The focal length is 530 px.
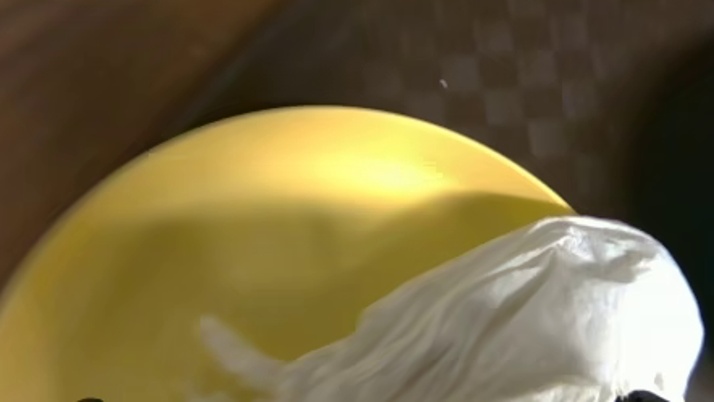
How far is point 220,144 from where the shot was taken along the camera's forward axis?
0.149 meters

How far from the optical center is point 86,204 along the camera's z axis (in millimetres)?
142

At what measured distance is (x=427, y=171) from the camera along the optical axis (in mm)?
149

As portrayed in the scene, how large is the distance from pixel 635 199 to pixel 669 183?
1.2 centimetres

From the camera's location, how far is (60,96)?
0.586 feet

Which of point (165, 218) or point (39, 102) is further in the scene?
point (39, 102)

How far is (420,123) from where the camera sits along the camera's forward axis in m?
0.143

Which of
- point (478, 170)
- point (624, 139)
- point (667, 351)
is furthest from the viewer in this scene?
point (624, 139)

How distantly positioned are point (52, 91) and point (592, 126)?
0.178 meters

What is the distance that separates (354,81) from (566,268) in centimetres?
9.4

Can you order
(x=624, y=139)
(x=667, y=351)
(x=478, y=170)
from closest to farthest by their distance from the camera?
1. (x=667, y=351)
2. (x=478, y=170)
3. (x=624, y=139)

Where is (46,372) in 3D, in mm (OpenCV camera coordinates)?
(-87, 48, 144)

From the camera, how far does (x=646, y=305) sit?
10.7cm

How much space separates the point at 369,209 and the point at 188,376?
0.234 feet

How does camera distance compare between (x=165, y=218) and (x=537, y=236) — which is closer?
(x=537, y=236)

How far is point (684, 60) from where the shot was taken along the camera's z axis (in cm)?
17.1

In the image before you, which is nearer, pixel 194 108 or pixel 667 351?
pixel 667 351

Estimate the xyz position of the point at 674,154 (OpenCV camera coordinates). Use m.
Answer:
(0.098, -0.014, 0.162)

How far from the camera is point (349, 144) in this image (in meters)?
0.150

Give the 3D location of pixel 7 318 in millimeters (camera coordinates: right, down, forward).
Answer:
(-94, 32, 139)

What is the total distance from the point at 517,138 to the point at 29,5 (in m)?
0.175

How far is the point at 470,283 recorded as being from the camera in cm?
11.6
